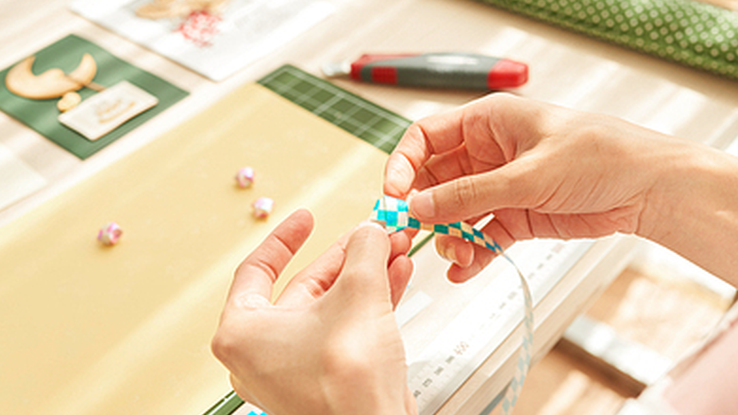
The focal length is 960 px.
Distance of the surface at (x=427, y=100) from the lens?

In camera coordinates, the surface at (x=427, y=100) has a depth of 74.4 cm.

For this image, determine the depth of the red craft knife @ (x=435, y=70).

The red craft knife @ (x=435, y=70) is at a depth of 74.3 cm.

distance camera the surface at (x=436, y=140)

The camera sees the surface at (x=436, y=140) at a depth of 64.9 cm.

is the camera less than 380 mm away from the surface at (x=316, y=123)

no

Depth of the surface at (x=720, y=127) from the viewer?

The estimated depth of the surface at (x=720, y=127) from the camera is 71.8 cm.

